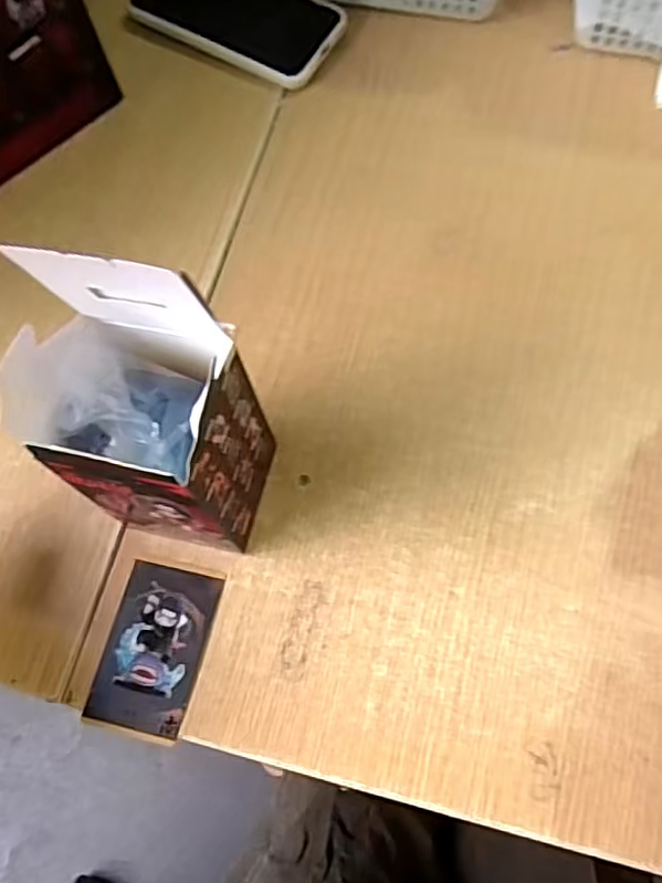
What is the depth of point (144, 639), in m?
0.399
